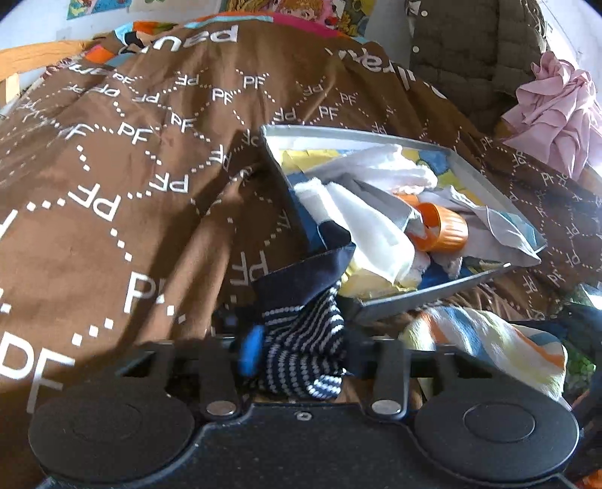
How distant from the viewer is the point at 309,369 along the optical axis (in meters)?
0.123

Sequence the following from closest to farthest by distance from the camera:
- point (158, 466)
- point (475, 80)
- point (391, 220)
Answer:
point (158, 466), point (391, 220), point (475, 80)

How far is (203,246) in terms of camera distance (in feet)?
0.490

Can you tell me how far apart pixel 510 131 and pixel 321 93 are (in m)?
0.499

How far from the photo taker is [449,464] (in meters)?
0.038

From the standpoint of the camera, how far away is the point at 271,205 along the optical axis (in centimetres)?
23.4

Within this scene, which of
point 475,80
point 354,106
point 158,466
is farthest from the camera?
point 475,80

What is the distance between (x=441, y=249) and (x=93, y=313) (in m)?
0.240

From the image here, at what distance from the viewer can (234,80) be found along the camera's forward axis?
32.4cm

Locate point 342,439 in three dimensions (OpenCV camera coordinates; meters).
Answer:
(0.008, 0.038, 0.050)

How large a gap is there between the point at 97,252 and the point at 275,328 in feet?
0.323

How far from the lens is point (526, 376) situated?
0.126 metres

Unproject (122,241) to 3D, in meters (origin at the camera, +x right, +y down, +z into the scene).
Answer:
(-0.099, -0.010, 0.129)

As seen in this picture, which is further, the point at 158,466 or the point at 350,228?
the point at 350,228

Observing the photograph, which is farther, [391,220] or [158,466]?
[391,220]

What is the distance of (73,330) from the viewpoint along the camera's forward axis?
75 millimetres

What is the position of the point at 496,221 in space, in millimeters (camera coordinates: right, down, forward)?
(182, -36, 222)

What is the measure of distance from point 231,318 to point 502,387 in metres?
0.124

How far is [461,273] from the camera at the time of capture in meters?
0.226

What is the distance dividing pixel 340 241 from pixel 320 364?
71 mm

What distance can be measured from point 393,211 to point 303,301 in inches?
4.19

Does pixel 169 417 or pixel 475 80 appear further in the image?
pixel 475 80

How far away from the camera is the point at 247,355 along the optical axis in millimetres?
87
